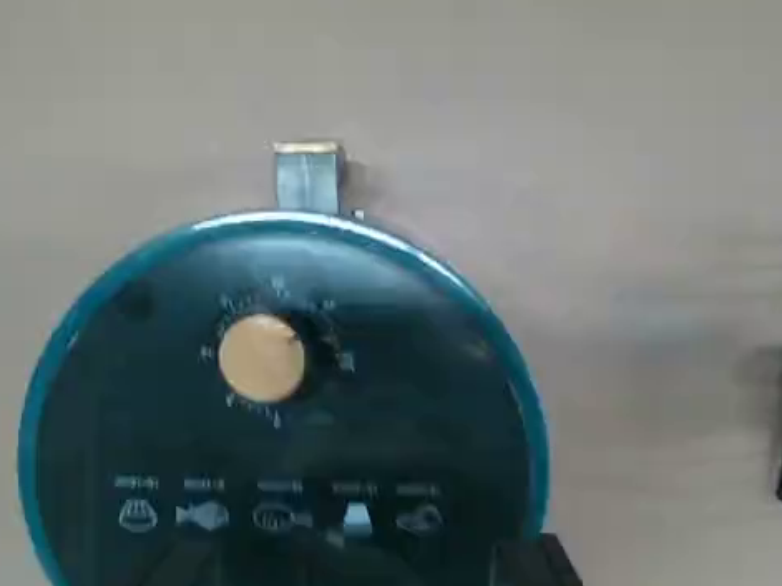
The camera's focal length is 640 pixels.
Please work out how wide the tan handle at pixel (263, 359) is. roughly 3.0 cm
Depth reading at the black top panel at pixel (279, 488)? roughly 25.0 cm
